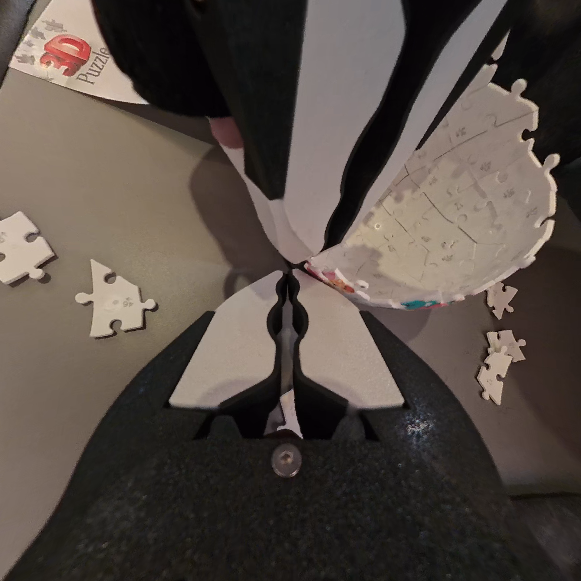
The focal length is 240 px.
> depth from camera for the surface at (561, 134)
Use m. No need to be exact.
0.23 m
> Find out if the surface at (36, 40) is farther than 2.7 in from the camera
yes
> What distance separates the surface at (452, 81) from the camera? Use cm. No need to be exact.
7 cm
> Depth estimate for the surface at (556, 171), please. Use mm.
299 mm
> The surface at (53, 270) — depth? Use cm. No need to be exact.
13 cm
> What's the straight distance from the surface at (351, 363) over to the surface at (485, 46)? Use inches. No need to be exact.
4 in
